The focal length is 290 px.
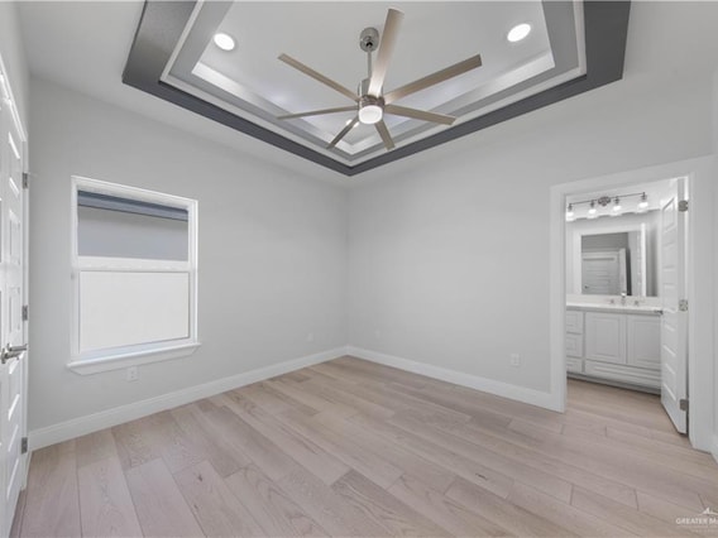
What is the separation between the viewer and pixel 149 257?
2.76 meters

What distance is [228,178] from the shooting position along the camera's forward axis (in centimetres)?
323

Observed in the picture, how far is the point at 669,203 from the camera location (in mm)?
2851

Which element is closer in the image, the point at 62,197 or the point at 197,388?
the point at 62,197

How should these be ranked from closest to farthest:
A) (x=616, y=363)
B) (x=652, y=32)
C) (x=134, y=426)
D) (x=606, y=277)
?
(x=652, y=32) → (x=134, y=426) → (x=616, y=363) → (x=606, y=277)

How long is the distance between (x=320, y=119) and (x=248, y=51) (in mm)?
1053

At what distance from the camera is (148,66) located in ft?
6.47

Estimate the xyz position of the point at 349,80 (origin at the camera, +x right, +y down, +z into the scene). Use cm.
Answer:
(-10, -166, 259)

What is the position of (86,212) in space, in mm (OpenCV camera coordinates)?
(-2356, -486, 2405)

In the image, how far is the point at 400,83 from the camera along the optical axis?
2662mm

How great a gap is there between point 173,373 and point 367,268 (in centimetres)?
280

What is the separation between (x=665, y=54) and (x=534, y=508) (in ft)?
9.87

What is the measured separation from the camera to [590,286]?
13.9ft

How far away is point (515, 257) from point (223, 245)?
3.15 metres

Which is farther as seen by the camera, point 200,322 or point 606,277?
point 606,277

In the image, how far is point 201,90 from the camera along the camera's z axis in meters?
2.37

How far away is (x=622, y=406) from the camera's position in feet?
9.97

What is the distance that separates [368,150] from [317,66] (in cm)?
131

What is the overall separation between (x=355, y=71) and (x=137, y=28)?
1535 millimetres

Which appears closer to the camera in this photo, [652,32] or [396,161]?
[652,32]

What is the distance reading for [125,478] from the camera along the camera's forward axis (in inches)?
71.3

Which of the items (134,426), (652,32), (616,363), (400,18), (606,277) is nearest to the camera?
(400,18)

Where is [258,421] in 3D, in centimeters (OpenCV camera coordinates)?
(-90, 134, 255)
